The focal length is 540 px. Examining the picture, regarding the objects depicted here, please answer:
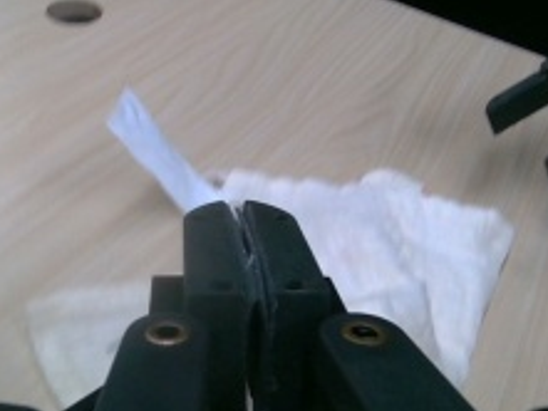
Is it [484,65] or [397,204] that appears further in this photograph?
[484,65]

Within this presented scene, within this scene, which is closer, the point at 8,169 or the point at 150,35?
the point at 8,169

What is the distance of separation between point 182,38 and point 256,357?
415 mm

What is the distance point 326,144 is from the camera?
389mm

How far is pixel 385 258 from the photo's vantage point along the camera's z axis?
316mm

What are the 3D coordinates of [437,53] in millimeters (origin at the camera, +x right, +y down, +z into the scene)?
(144, -137, 516)

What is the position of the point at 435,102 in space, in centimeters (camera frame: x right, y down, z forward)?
(12.5, -8.2, 45.6)

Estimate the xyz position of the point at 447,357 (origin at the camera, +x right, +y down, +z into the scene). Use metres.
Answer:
(0.085, 0.076, 0.285)

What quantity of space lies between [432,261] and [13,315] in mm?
233

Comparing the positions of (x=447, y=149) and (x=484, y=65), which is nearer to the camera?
(x=447, y=149)

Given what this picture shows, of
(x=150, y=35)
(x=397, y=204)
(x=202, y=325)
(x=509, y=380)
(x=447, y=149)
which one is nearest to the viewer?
(x=202, y=325)

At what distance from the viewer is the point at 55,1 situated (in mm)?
461

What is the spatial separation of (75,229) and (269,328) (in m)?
0.237

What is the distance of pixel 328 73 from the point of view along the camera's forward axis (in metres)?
0.457

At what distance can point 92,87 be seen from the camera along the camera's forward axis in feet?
1.252

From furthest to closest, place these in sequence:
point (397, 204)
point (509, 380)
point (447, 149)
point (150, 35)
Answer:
point (150, 35) > point (447, 149) > point (397, 204) > point (509, 380)

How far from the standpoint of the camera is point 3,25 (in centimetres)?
41.7

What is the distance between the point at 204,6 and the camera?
502 millimetres

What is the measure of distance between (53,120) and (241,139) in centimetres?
13.0

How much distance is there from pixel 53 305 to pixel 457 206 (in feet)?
0.841

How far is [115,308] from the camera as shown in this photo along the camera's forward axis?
0.854ft

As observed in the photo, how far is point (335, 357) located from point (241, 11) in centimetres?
48.5

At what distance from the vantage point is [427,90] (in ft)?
1.530
